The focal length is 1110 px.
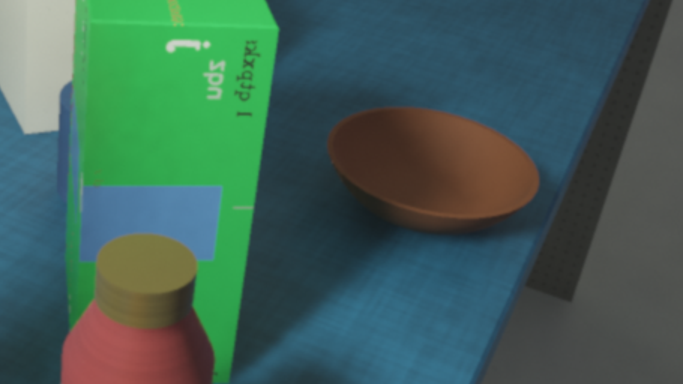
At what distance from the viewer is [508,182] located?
60.4cm

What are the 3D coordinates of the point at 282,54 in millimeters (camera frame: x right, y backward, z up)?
(-39, -734, 91)

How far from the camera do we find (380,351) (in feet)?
1.616

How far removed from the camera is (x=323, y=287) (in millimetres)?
525

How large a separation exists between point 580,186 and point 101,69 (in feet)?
4.796

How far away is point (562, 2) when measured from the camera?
893 millimetres

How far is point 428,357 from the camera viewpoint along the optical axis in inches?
19.48

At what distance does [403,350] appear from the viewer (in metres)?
0.496

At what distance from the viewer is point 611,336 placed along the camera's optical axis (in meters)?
1.797

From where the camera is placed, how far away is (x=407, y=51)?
0.768 meters

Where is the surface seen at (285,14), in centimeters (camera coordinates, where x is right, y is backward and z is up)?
(-4.0, -79.2, 12.7)

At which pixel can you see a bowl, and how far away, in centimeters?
(431, 170), 62.5 centimeters

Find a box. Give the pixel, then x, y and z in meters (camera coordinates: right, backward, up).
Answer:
(167,110), at (-0.060, -0.381, 0.028)
